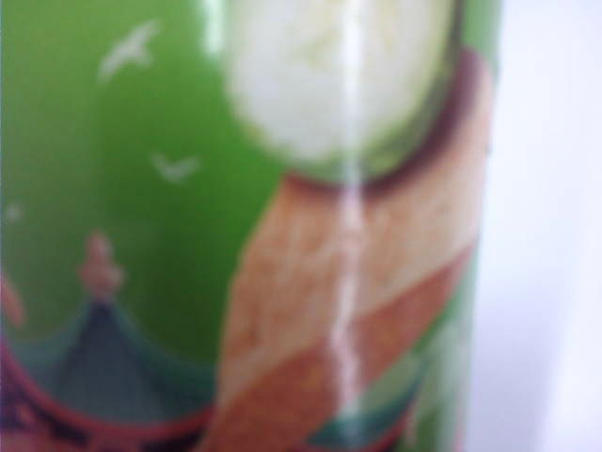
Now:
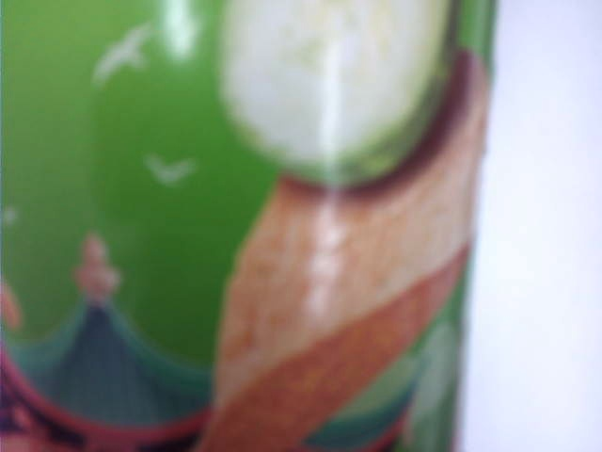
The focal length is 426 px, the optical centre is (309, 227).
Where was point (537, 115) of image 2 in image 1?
out of view
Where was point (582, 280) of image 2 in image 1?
out of view
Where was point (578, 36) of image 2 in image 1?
out of view
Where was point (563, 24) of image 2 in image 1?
out of view
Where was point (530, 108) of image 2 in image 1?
out of view
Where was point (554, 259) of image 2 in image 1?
out of view
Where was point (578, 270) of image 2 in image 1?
out of view
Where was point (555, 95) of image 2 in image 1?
out of view
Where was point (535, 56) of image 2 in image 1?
out of view
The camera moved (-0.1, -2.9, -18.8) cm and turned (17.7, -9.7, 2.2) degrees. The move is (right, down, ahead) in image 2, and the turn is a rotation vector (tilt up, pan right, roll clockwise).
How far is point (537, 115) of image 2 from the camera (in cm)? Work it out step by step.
In image 1: out of view, so can't triangulate
Depth ≈ 27.0 cm
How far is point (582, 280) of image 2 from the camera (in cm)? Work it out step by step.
In image 1: out of view, so can't triangulate
Depth ≈ 25.2 cm
